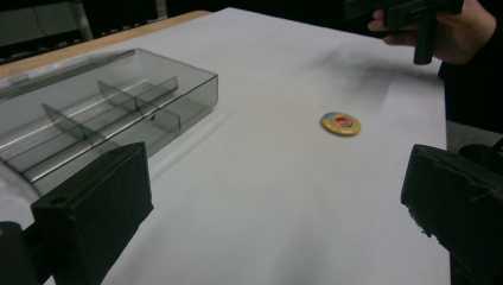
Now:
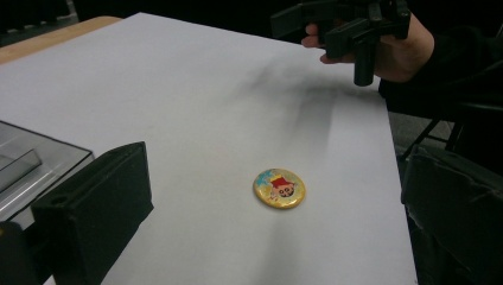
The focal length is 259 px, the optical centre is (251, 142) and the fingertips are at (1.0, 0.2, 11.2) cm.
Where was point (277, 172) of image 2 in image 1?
[339, 114]
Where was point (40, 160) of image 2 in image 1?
[177, 86]
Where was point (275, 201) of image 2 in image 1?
[337, 128]
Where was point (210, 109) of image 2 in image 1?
[286, 74]
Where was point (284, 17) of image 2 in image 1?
[355, 2]
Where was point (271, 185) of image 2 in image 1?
[334, 120]
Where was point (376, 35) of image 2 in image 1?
[433, 10]
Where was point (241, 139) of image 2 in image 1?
[311, 93]
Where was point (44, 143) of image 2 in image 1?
[183, 71]
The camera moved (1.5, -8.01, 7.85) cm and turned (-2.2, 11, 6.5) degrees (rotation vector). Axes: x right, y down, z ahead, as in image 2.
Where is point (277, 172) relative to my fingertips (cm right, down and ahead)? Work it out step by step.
In image 1: (339, 114)
Lens distortion: small
With the camera's turn undone = (339, 114) rotated by (2.2, -11, -6.5) degrees = (283, 99)
Shift in y = 99 − 172 = -73 px
Pixels from centre = 99 − 142 = -43 px
Depth = (focal length × move down − pixels from centre × move ahead) / shift = (259 × (-8.01) − (-43) × 7.85) / (-73) = (-2074.59 − (-337.55)) / (-73) = -1737.04 / (-73) = 23.8 cm
Right of the camera = (x − centre x) × depth / focal length = (277 − 251) × 23.8 / 259 = 2.4 cm
Down from the camera = (y − centre y) × depth / focal length = (172 − 142) × 23.8 / 259 = 2.8 cm
Offset = (right, down, depth) − fingertips = (2.4, 2.8, 23.8) − (1.0, 0.2, 11.2) = (1.4, 2.6, 12.6) cm
Between the fingers? no
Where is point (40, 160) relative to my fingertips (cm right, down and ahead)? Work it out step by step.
In image 1: (177, 86)
Lens distortion: small
With the camera's turn undone = (177, 86) rotated by (2.2, -11, -6.5) degrees = (111, 83)
Shift in y = 83 − 160 = -77 px
Pixels from centre = 83 − 142 = -59 px
Depth = (focal length × move down − pixels from centre × move ahead) / shift = (259 × (-8.01) − (-59) × 7.85) / (-77) = (-2074.59 − (-463.15)) / (-77) = -1611.44 / (-77) = 20.9 cm
Right of the camera ≈ -17.3 cm
Down from the camera ≈ 1.5 cm
Offset = (right, down, depth) − fingertips = (-17.3, 1.5, 20.9) − (1.0, 0.2, 11.2) = (-18.3, 1.3, 9.7) cm
Between the fingers? no
